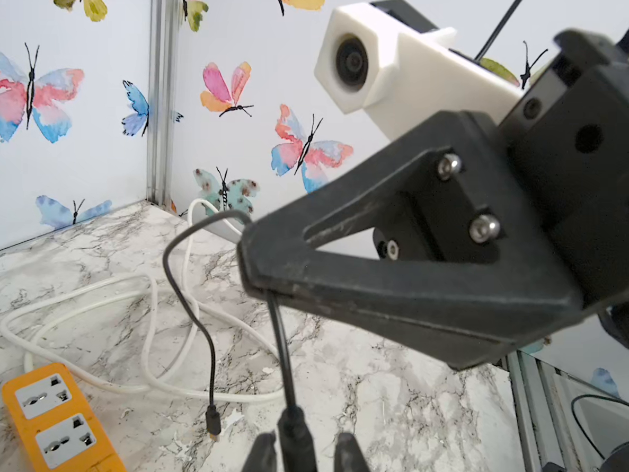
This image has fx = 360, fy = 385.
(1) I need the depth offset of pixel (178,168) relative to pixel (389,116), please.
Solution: Estimated 55.9 cm.
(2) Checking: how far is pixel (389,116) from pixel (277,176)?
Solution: About 51.0 cm.
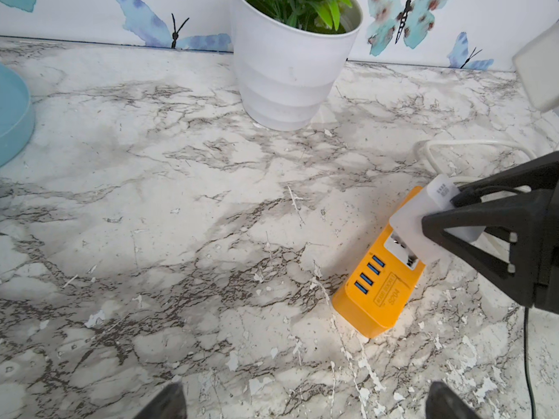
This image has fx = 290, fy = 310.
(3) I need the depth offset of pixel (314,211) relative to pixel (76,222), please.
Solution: Estimated 4.9 cm.
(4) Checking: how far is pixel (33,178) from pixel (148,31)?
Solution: About 23.7 cm.
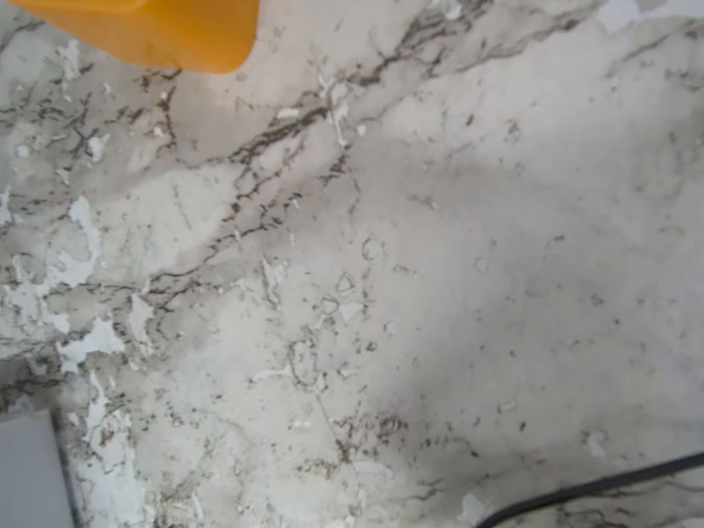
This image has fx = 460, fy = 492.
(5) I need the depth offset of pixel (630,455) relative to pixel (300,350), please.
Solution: Estimated -3.4 cm.
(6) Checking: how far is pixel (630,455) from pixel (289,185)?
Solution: About 10.5 cm.
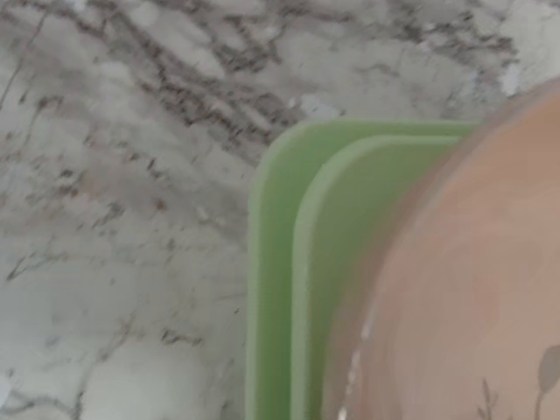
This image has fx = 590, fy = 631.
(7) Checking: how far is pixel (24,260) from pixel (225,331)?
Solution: About 6.0 cm.
